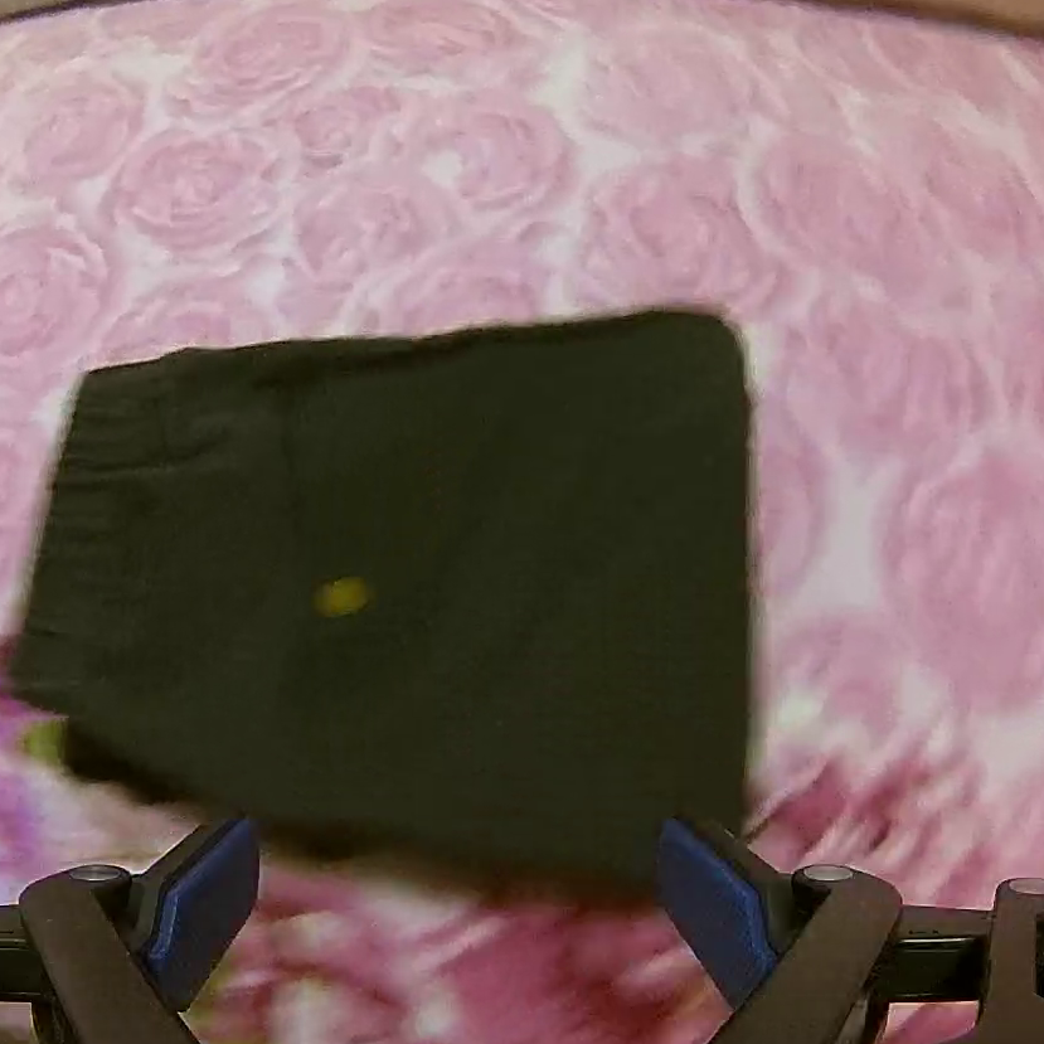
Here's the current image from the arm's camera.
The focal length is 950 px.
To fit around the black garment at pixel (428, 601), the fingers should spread 28.3 cm.
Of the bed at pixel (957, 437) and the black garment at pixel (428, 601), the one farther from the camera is the bed.
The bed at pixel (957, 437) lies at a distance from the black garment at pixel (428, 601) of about 30.0 cm.
